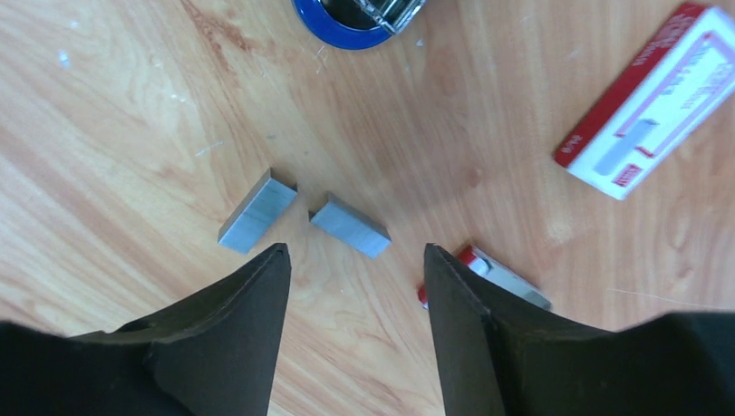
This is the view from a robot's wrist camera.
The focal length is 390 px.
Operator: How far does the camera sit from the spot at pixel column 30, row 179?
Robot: Approximately 12.6 centimeters.
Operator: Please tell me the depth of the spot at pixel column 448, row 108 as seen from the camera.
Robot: I'd say 14.4 centimeters.
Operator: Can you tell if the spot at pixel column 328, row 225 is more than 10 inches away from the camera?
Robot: No.
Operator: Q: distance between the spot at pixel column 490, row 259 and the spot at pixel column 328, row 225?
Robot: My estimate is 8.9 centimeters.
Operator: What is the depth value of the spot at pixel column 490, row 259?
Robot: Looks like 19.5 centimeters.
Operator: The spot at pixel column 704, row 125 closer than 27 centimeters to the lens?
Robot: Yes.
